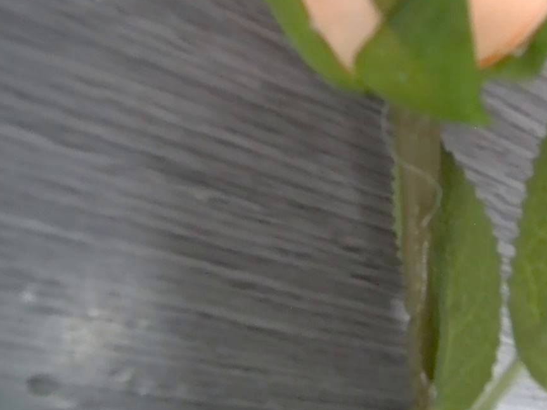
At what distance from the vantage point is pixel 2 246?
8.0 cm

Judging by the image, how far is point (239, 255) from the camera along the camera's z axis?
0.265ft

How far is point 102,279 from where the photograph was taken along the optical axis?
0.081 metres

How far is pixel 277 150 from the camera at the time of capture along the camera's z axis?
0.075 m

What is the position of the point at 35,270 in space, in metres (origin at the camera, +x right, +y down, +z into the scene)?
(-0.034, 0.009, 0.081)

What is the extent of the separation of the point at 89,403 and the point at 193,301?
24mm

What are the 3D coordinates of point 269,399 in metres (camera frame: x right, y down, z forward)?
(0.000, 0.036, 0.089)

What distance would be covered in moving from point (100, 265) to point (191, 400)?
0.094ft

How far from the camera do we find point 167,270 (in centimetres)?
8.1

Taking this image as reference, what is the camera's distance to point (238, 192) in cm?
7.7

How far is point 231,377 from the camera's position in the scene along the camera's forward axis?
87 millimetres

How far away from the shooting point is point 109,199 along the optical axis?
0.255 ft

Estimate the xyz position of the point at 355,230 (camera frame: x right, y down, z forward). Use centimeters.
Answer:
(1.6, 0.4, 8.0)

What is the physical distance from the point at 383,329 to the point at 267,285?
25 millimetres

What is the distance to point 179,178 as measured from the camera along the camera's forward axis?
0.077m

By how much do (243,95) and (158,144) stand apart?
0.048 feet

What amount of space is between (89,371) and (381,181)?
5.8 cm

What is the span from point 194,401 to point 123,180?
0.041 meters
